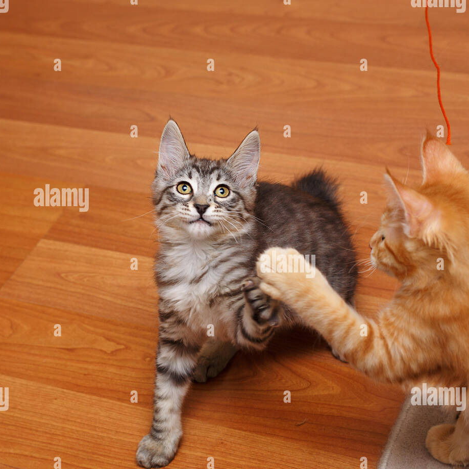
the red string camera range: 89.0 cm.
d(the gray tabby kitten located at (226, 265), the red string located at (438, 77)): 26.6 cm.
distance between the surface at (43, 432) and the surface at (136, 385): 8.1 cm.
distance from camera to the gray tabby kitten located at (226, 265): 77.4 cm.
